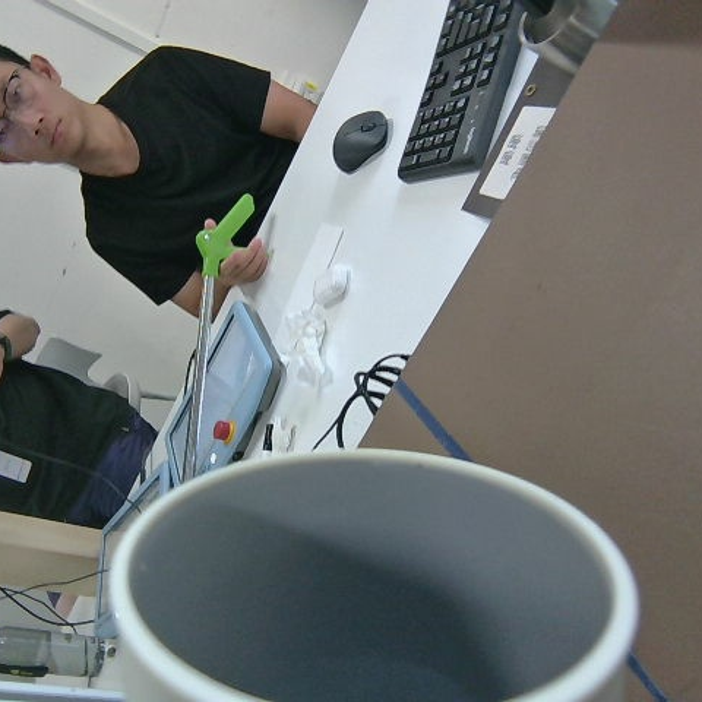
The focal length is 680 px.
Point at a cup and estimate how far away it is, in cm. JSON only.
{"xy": [366, 574], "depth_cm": 15.4}
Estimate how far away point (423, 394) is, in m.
0.514
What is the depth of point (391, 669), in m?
0.156
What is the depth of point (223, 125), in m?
1.247
